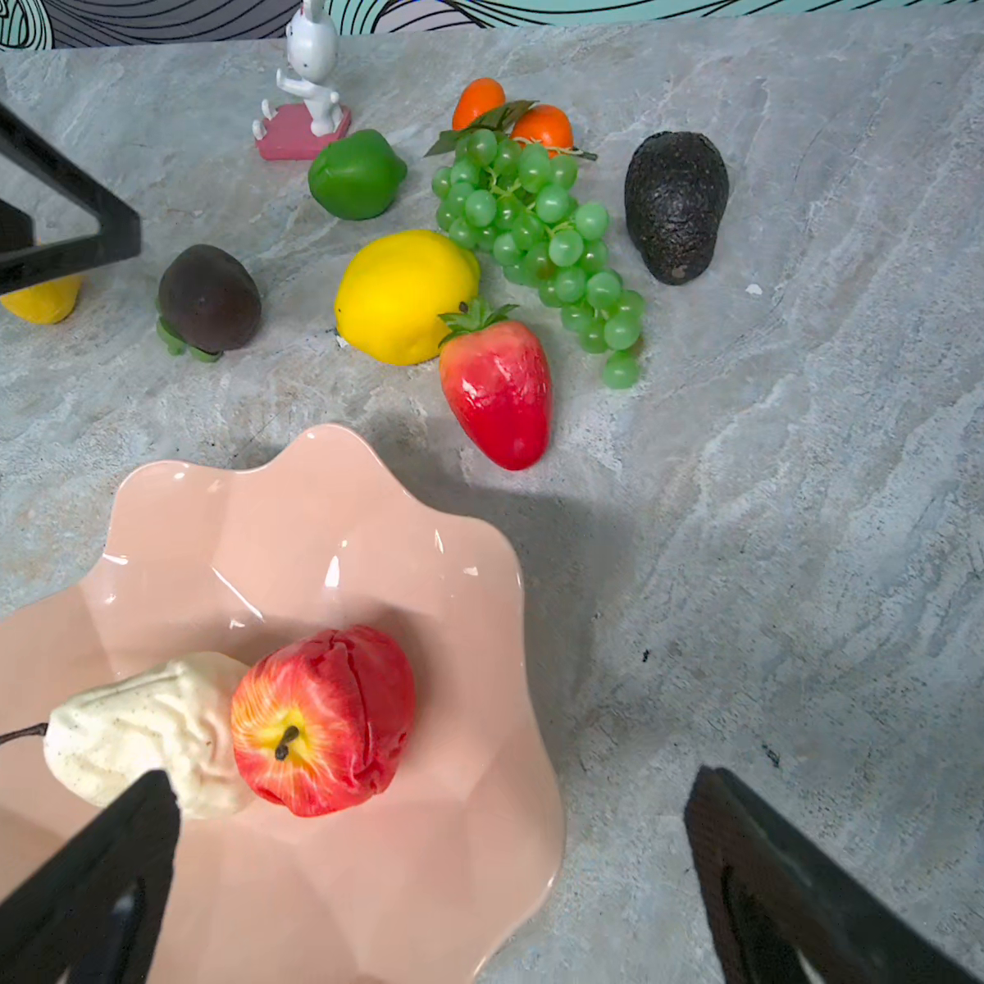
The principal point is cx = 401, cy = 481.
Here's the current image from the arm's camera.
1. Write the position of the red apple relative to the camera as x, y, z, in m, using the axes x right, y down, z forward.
[-0.039, 0.074, 0.201]
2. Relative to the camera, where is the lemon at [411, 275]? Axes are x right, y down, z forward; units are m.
[-0.011, -0.107, 0.302]
